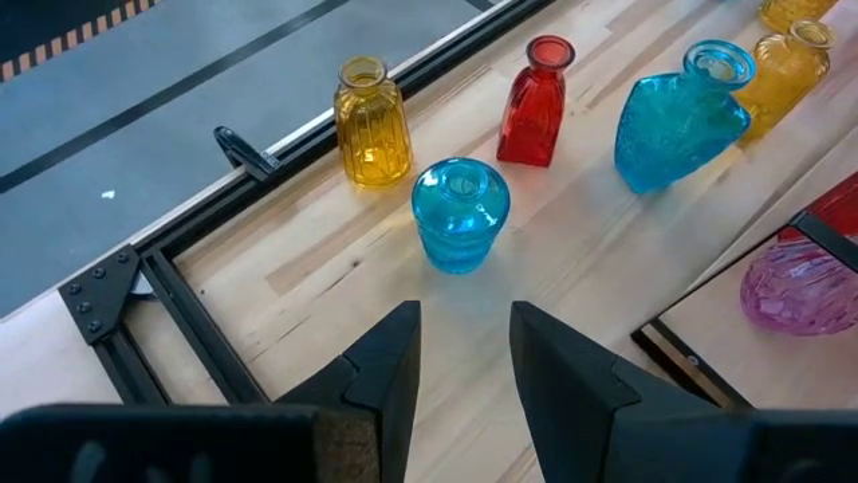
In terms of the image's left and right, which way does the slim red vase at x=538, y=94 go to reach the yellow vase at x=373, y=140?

Left.

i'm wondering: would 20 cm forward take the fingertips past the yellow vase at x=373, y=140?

No.

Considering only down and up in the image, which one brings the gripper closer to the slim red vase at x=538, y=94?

Up.

